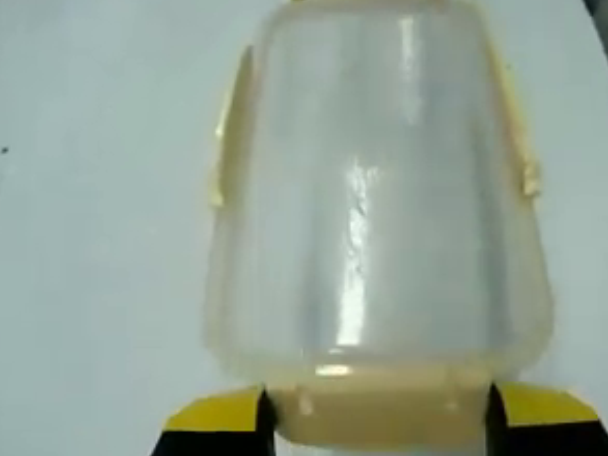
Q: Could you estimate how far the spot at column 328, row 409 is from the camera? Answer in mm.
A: Maybe 117 millimeters.
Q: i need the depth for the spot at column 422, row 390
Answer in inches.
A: Maybe 4.5 inches.
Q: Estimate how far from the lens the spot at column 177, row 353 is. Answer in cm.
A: Somewhere near 26.4 centimeters.
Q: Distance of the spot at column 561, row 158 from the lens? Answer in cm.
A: The camera is 24.7 centimeters from the spot at column 561, row 158.
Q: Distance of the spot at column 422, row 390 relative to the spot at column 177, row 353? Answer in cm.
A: I'd say 19.1 centimeters.
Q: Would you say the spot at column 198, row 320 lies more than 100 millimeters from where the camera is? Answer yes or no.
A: Yes.
